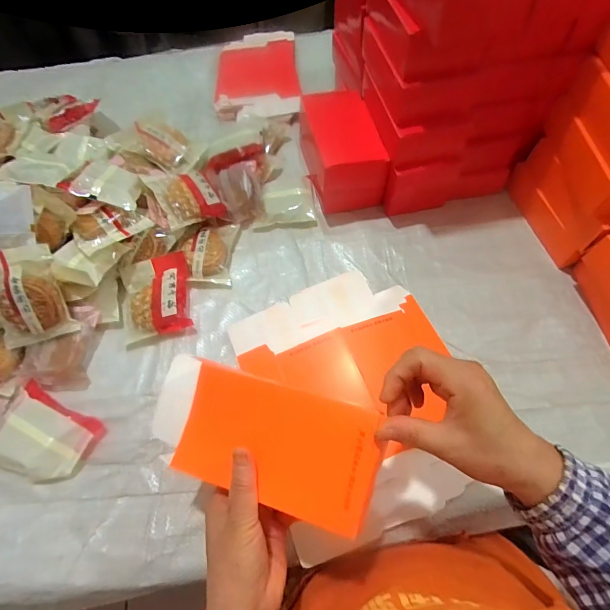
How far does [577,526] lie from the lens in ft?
0.850

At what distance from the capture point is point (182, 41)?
4.935 ft

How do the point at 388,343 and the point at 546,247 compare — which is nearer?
the point at 388,343

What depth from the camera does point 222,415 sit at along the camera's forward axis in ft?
1.049

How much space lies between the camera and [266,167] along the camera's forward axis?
61.6cm

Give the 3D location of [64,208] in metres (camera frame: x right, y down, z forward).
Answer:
(-0.329, -0.133, 0.510)

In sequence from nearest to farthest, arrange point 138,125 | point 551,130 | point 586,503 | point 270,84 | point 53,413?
point 586,503 < point 53,413 < point 551,130 < point 138,125 < point 270,84

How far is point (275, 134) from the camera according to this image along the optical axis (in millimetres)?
650

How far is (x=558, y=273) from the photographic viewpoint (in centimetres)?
53.2

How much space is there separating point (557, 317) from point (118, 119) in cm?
82.4

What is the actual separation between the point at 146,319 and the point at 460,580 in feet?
1.470

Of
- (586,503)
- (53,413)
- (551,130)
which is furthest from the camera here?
(551,130)

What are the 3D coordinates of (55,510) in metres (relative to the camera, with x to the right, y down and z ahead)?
(-0.280, 0.231, 0.418)

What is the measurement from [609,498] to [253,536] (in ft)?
0.844

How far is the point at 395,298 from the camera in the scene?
20.12 inches

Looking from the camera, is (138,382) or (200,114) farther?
(200,114)

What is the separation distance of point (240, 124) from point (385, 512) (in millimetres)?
611

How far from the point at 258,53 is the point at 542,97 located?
554 mm

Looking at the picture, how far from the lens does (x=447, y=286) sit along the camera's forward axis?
53.1 centimetres

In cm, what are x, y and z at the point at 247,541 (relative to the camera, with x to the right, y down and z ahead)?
(-4.2, 17.5, 27.5)

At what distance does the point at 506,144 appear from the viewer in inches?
20.32

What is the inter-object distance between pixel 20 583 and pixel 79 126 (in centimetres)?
66.5
